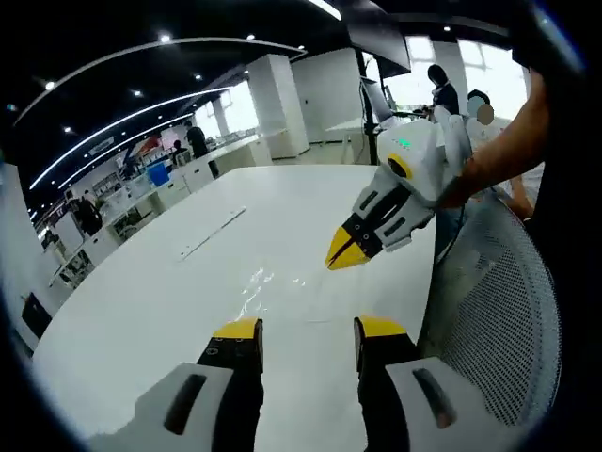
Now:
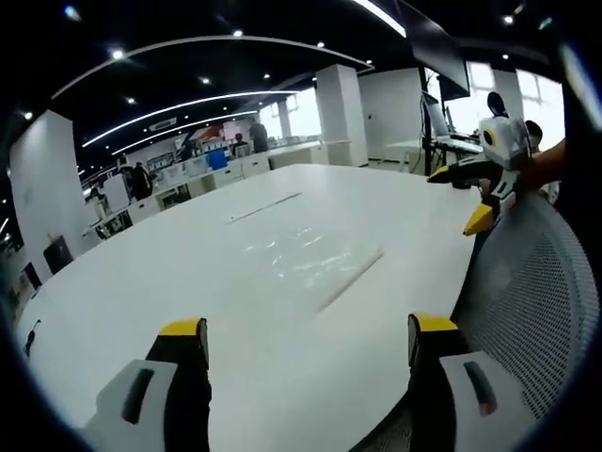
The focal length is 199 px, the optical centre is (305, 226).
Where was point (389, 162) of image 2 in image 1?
[332, 143]
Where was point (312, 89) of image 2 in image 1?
[245, 82]
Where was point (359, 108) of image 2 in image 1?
[295, 95]
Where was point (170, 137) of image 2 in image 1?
[111, 157]
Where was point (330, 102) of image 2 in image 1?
[265, 93]
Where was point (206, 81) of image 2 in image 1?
[138, 93]
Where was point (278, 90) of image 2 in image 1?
[211, 89]
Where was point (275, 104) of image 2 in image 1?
[209, 103]
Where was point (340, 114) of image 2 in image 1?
[275, 104]
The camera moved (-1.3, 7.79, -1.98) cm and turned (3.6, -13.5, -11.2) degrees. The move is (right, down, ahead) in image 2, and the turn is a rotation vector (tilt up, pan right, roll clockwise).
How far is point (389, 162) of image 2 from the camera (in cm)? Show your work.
Match in image 1: (332, 143)
Lens distortion: too large to triangulate
Depth by eye ≈ 483.7 cm
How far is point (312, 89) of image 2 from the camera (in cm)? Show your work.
Match in image 1: (245, 82)
Lens distortion: too large to triangulate
Depth by eye ≈ 513.4 cm
